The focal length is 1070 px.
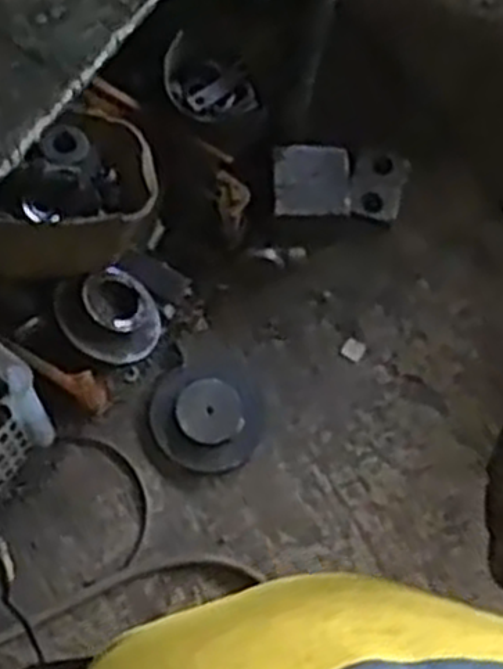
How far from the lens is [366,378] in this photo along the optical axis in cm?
141.7

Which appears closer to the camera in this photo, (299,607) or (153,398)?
(299,607)

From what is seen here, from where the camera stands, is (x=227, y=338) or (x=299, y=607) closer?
(x=299, y=607)

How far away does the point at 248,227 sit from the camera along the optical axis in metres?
1.401

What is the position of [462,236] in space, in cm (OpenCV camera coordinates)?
(28.8, -13.6, 149.3)

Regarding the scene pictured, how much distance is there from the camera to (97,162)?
1283mm

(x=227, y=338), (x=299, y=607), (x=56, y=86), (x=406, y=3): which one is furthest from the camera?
(x=406, y=3)

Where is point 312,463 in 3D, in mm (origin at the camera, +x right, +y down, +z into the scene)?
(76, 164, 1378)

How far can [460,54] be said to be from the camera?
156.5 centimetres

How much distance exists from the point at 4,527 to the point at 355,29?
0.848m

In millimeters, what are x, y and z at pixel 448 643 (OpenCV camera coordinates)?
(60, 94, 334)

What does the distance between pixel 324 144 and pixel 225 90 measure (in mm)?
157

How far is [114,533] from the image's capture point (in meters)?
1.331

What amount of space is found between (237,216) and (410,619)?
1.011 m

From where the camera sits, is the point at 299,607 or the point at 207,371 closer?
the point at 299,607

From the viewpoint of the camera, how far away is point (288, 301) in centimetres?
142.2

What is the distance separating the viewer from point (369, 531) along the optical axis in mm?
1363

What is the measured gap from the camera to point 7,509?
1305 mm

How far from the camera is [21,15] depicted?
52.9 centimetres

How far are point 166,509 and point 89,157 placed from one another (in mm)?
449

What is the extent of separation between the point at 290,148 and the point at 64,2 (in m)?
0.881

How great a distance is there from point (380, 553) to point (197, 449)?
0.262 metres

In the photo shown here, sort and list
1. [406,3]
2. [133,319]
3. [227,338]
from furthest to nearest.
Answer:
[406,3] → [227,338] → [133,319]
